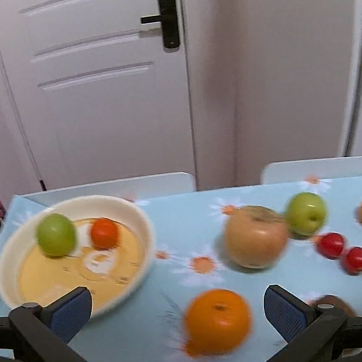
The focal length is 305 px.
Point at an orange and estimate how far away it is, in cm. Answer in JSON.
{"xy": [216, 322], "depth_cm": 24.3}
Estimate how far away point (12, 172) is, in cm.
122.0
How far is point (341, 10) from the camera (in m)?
0.365
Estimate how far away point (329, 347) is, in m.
0.074
